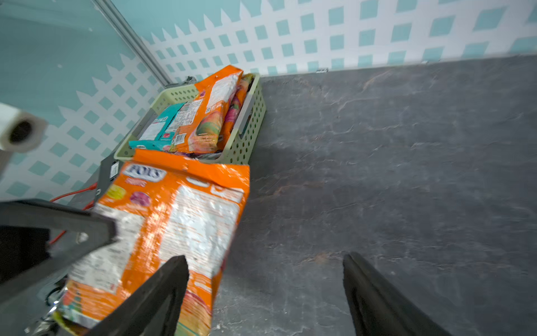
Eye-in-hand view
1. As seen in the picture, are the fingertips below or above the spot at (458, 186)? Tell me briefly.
The fingertips appear below the spot at (458, 186) in the picture.
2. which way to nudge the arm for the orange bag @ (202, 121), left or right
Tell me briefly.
Easy: left.
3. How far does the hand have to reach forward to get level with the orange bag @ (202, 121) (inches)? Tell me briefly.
Approx. 10.4 in.
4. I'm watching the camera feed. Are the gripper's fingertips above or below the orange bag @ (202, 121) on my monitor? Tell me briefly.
In the image, the gripper's fingertips are below the orange bag @ (202, 121).
